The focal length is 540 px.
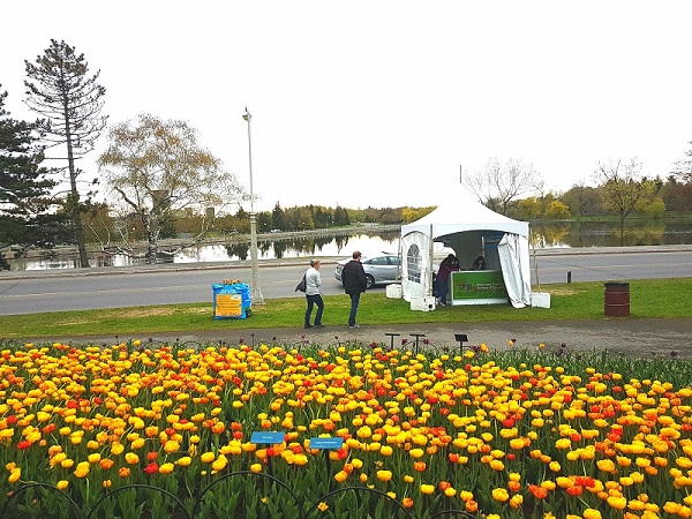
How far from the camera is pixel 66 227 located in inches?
1747

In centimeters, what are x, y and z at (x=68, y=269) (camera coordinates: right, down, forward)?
(-1950, 69, 3800)

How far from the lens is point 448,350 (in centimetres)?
835

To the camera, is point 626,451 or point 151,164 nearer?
point 626,451

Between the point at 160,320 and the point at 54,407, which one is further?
the point at 160,320

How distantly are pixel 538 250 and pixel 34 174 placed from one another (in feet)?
127

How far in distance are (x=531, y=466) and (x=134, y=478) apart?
2.98 m

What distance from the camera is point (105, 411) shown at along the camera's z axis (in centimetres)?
526

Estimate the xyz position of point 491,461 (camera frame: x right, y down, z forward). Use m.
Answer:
(0.96, 1.33, 3.56)

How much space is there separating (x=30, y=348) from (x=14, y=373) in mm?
929

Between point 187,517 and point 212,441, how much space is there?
97 centimetres

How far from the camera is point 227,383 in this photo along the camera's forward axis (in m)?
6.08

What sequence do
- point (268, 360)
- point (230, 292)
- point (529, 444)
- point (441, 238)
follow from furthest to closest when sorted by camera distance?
point (441, 238), point (230, 292), point (268, 360), point (529, 444)

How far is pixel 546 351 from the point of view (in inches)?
387

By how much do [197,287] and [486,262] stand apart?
42.2 feet

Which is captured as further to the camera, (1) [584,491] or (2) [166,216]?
(2) [166,216]

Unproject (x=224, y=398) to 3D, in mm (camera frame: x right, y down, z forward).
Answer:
(-1264, 1444, 5617)

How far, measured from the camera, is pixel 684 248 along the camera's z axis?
118 ft

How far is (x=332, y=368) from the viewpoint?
6652 mm

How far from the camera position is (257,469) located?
142 inches

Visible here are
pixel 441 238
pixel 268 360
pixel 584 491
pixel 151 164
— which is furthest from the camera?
pixel 151 164

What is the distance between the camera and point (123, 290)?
81.1 ft

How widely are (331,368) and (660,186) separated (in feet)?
284
